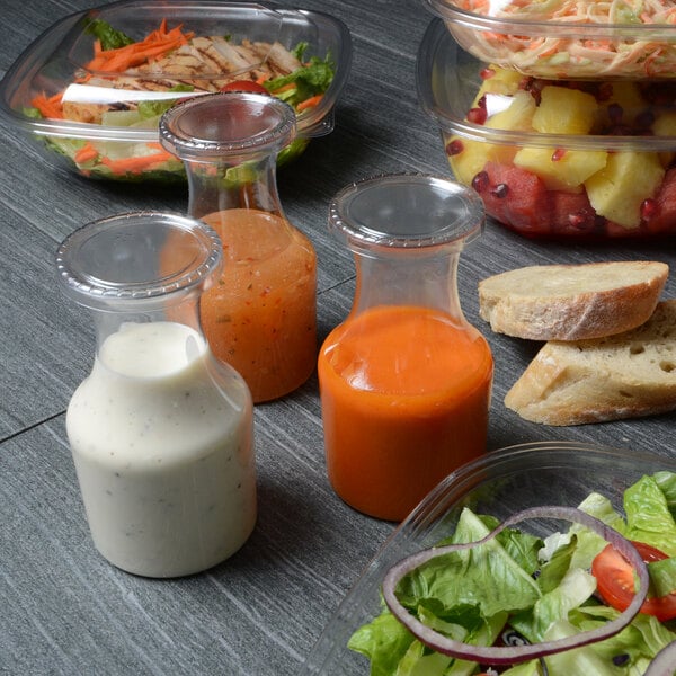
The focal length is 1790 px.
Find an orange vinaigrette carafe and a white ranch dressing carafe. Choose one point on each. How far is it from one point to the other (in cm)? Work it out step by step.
Orange vinaigrette carafe: pixel (402, 347), depth ≈ 57.0 cm
White ranch dressing carafe: pixel (158, 401), depth ≈ 53.5 cm
Offset across the image ≈ 7.6 cm
Depth offset = 57.0 - 53.5 = 3.5 cm
Distance = √(offset across the image² + depth offset²) = √(7.6² + 3.5²) = 8.4 cm
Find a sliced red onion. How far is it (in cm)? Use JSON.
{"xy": [532, 648], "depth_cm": 48.5}
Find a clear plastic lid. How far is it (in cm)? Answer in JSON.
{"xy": [138, 260], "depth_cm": 54.2}
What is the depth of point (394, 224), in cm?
55.8
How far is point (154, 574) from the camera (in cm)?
56.4
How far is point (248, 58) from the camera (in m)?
0.833
